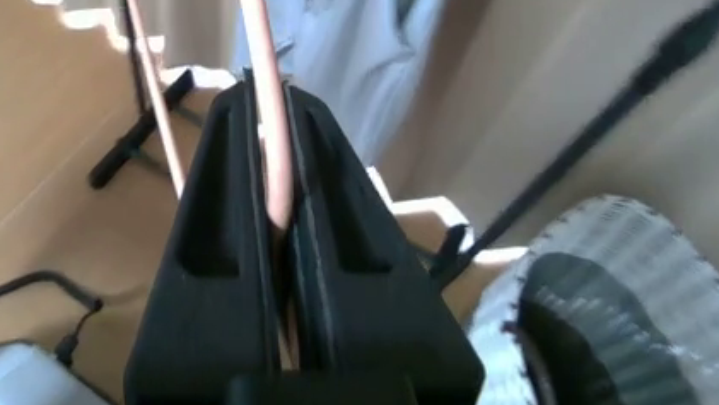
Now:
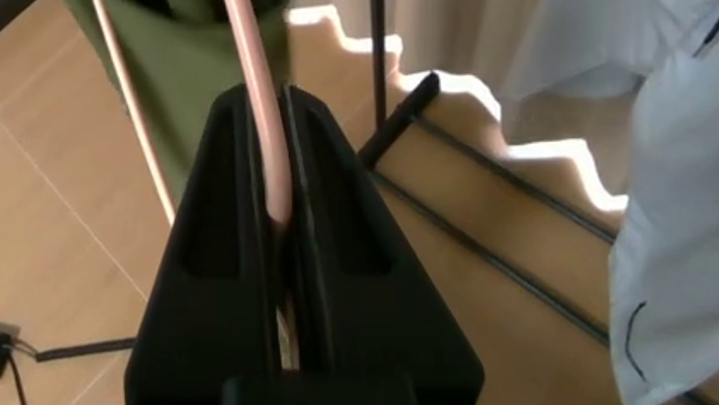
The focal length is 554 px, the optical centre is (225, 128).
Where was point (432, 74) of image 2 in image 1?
[188, 69]
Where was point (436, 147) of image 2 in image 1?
[191, 130]
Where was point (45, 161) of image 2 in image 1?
out of view
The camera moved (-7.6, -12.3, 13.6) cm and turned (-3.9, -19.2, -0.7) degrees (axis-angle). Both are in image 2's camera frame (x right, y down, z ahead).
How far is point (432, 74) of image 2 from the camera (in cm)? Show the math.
Match in image 1: (188, 69)
Lens distortion: small
With the camera's turn undone = (188, 69) rotated by (3.9, 19.2, 0.7) degrees = (379, 28)
Shift in x = 379 − 432 = -53 px
Pixels from centre = 379 − 225 = 154 px
Depth = (focal length × move right − pixels from centre × move ahead) ÷ shift = (554 × (-7.6) − 154 × 13.6) ÷ (-53) = (-4210.4 − 2094.4) ÷ (-53) = -6304.8 ÷ (-53) = 119.0 cm
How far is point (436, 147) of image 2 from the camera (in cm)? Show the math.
Match in image 1: (191, 130)
Lens distortion: small
With the camera's turn undone = (191, 130) rotated by (3.9, 19.2, 0.7) degrees = (381, 92)
Shift in x = 381 − 436 = -55 px
Pixels from centre = 381 − 225 = 156 px
Depth = (focal length × move right − pixels from centre × move ahead) ÷ shift = (554 × (-7.6) − 156 × 13.6) ÷ (-55) = (-4210.4 − 2121.6) ÷ (-55) = -6332 ÷ (-55) = 115.1 cm
